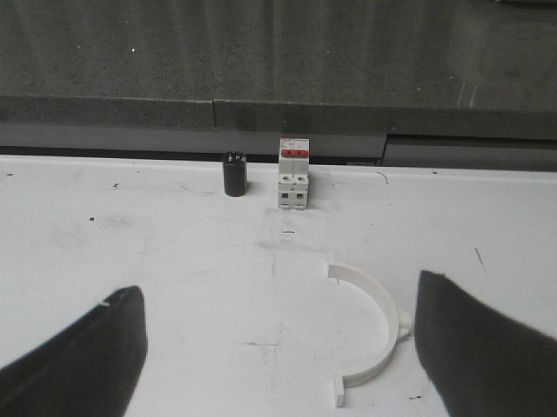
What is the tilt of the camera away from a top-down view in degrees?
48
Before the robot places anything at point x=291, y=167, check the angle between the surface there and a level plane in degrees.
86
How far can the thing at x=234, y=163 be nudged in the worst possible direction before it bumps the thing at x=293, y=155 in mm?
42
